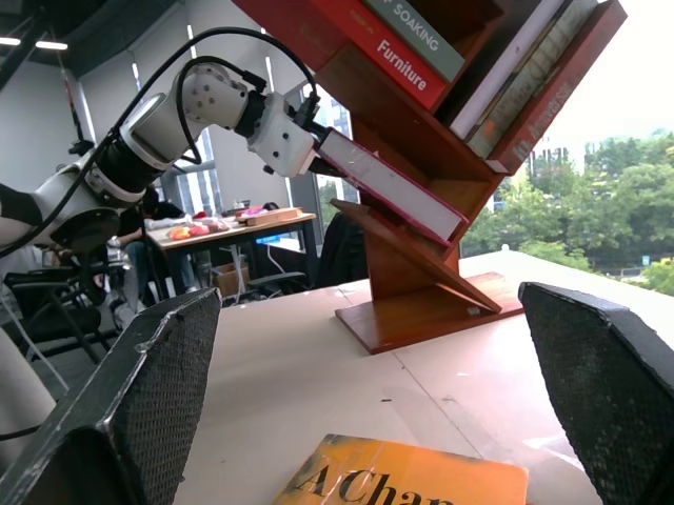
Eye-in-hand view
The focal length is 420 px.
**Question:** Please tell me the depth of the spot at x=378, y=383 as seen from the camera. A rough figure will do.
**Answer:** Roughly 41 cm.

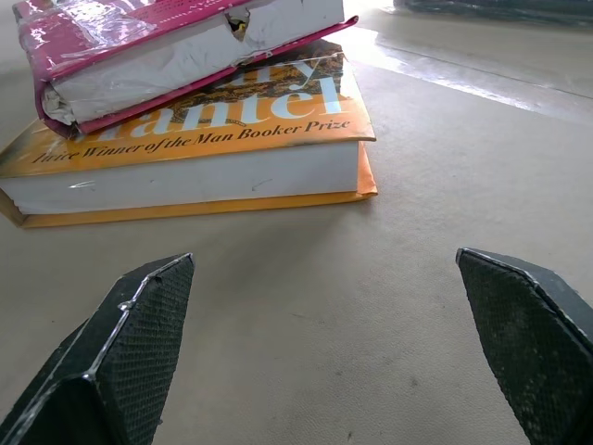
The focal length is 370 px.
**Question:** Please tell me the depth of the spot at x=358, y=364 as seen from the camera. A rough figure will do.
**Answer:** Roughly 11 cm.

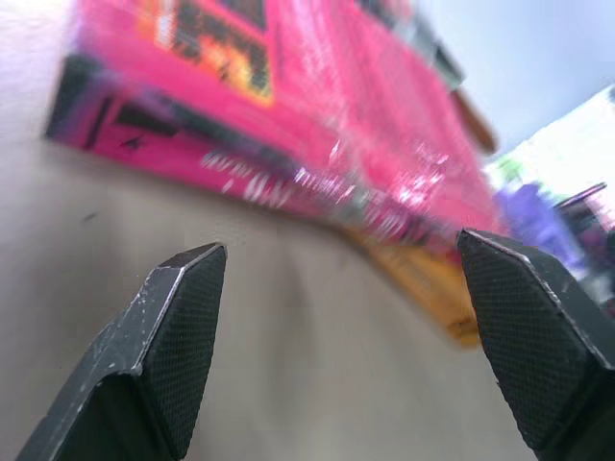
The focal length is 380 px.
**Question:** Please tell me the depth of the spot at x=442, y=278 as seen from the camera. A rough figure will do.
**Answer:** Roughly 24 cm.

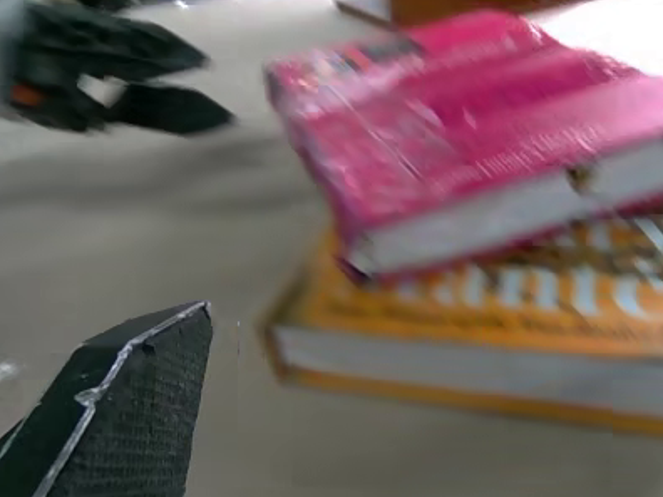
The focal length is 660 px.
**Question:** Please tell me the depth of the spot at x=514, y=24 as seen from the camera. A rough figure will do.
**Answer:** Roughly 36 cm.

